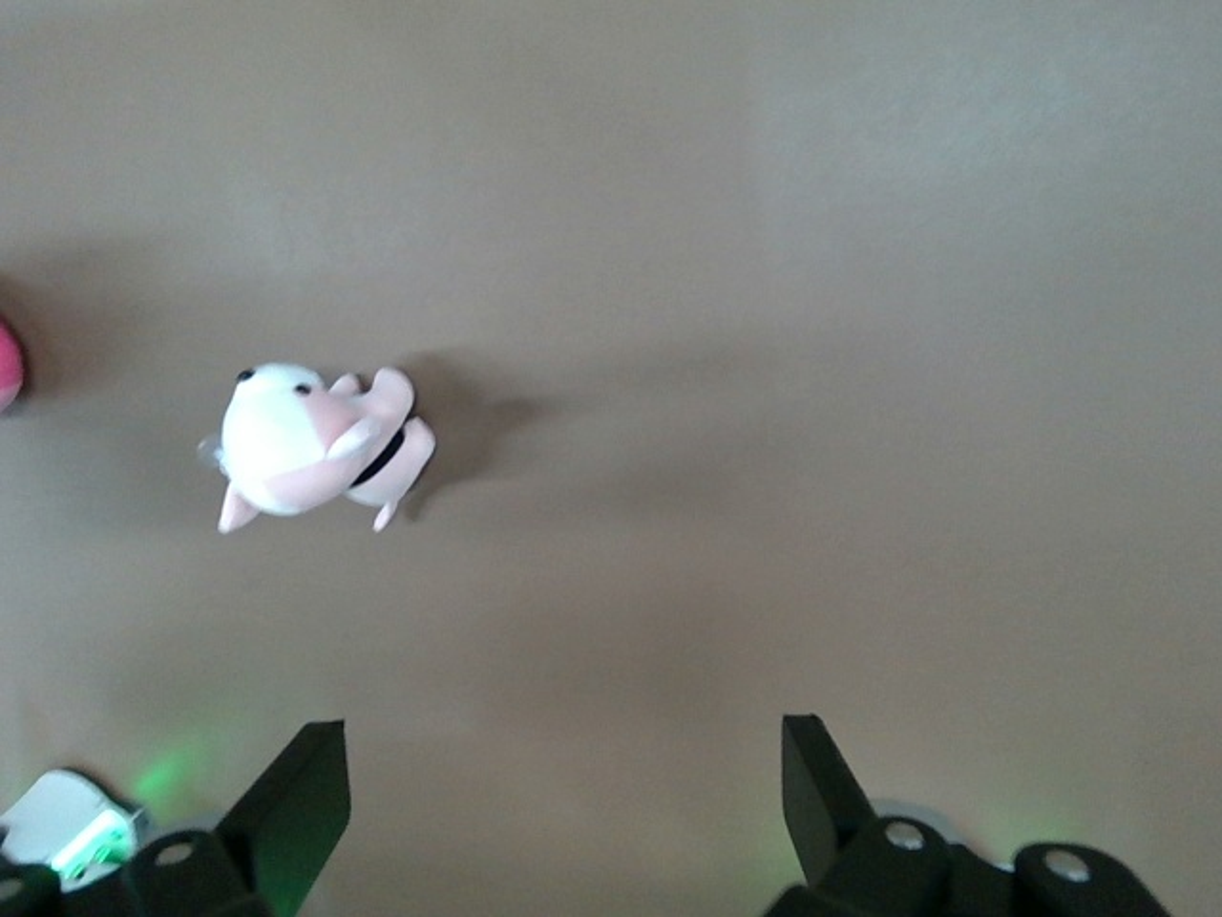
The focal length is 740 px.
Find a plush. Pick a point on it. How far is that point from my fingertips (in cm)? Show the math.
Where the fingertips would meet: pixel (567, 730), depth ≈ 16.4 cm
Plush: pixel (302, 444), depth ≈ 54.6 cm
Forward = object depth − fingertip depth = 54.6 − 16.4 = 38.2 cm
Right of the fingertips ≈ -22.1 cm
Down from the fingertips ≈ -7.3 cm
Total distance = √(forward² + right² + down²) = √(38.2² + (-22.1)² + (-7.3)²) = 44.7 cm
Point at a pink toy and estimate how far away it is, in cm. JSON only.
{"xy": [10, 352], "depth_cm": 76.5}
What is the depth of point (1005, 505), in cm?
57.0
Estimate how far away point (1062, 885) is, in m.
0.092
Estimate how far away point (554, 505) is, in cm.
67.3
